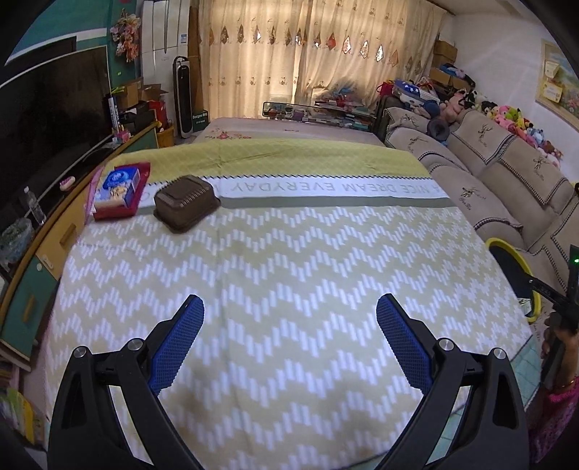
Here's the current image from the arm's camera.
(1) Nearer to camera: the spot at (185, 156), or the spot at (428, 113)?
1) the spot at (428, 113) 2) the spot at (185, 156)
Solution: 2) the spot at (185, 156)
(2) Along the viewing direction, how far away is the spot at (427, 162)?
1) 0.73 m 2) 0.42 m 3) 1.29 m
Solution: 3) 1.29 m
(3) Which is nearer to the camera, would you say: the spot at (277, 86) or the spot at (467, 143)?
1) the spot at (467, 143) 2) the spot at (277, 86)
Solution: 1) the spot at (467, 143)
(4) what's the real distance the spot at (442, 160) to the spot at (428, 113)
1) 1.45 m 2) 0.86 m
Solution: 2) 0.86 m
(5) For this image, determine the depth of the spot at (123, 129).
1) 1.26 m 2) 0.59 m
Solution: 1) 1.26 m
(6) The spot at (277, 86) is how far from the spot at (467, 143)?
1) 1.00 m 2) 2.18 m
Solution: 2) 2.18 m
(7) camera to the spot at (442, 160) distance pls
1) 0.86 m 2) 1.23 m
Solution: 2) 1.23 m
